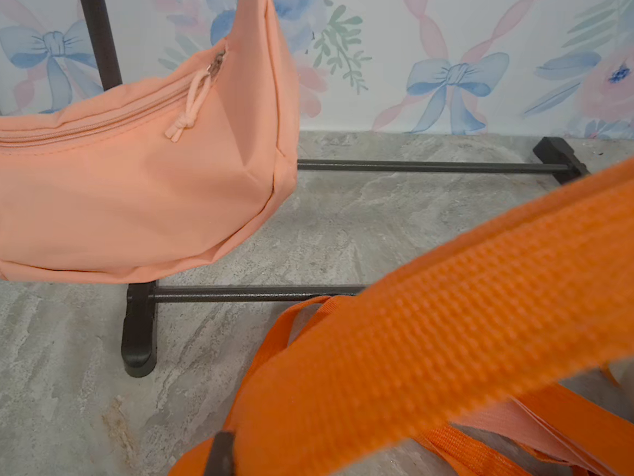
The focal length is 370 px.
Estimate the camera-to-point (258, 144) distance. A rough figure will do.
23 cm
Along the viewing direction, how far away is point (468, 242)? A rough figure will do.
8 cm
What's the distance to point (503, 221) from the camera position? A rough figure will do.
8 cm
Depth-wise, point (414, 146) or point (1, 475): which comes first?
Point (1, 475)
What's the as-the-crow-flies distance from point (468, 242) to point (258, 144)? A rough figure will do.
17 cm
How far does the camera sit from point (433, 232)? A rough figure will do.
48 cm
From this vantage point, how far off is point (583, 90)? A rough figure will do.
67 cm
